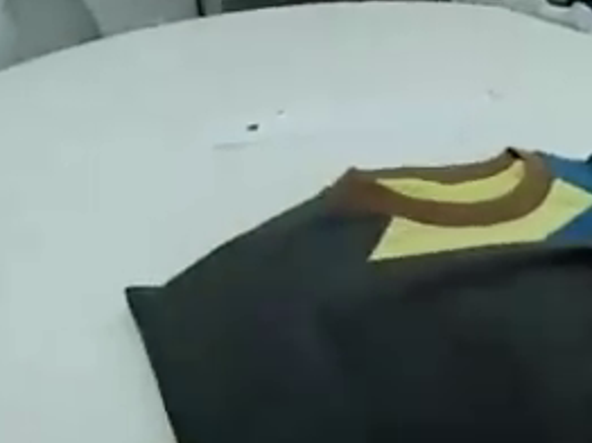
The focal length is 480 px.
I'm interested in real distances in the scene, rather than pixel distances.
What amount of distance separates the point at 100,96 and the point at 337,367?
1.437 ft

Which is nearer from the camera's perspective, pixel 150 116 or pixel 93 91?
pixel 150 116

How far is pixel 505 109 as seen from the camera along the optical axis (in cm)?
38.4

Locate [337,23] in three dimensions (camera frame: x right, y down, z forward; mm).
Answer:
(59, -312, 707)

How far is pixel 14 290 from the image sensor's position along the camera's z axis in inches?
8.83

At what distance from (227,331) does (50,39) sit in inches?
70.73

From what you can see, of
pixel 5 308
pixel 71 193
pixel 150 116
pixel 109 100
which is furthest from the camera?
pixel 109 100

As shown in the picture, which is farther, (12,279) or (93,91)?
(93,91)

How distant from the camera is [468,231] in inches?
9.04

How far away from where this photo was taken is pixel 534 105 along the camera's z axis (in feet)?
1.307

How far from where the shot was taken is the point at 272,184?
286mm

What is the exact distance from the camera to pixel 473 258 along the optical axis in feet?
0.685

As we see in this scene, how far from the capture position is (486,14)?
846mm

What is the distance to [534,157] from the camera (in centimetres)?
29.7

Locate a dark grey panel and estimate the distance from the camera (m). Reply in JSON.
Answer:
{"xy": [398, 383], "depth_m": 0.155}

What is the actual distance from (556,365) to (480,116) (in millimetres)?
262

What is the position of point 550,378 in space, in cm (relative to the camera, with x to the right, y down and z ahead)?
(9.3, 5.5, 15.1)

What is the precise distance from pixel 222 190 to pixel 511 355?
188 mm
